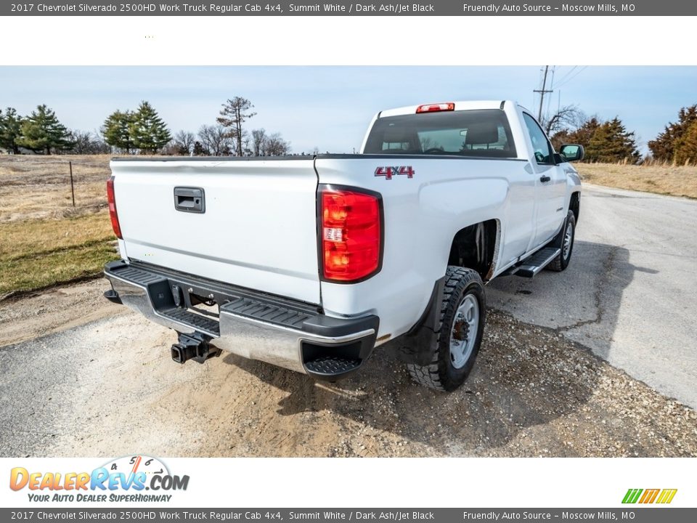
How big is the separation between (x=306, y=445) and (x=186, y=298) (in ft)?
3.99

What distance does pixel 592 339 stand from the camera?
389 cm

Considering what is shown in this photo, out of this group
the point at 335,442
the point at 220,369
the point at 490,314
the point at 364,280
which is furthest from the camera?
the point at 490,314

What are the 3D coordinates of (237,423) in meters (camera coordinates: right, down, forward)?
(-0.71, 1.04, 2.75)

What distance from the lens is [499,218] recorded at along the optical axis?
3.40 metres

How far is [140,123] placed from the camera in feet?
208

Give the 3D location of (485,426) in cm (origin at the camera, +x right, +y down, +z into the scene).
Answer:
(88, 106, 274)

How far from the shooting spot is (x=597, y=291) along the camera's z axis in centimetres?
527

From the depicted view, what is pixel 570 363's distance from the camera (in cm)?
344

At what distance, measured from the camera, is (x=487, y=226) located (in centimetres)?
357

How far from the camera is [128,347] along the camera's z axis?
12.1 ft

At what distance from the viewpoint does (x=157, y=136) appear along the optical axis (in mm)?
63719

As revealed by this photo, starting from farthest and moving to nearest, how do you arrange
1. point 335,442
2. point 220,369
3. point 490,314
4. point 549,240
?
point 549,240 → point 490,314 → point 220,369 → point 335,442

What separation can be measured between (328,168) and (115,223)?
208 cm

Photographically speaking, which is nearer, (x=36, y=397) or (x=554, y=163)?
(x=36, y=397)

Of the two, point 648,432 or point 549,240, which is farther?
point 549,240

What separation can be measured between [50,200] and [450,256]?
14.0 m

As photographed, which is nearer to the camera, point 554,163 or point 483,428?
point 483,428

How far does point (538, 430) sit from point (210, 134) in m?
14.1

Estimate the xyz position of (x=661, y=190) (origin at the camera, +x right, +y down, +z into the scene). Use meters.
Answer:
(15.69, -3.55, 21.33)

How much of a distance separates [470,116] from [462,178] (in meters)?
1.90

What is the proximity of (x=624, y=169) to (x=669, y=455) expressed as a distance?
38.5 m

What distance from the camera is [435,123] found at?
4.54 meters
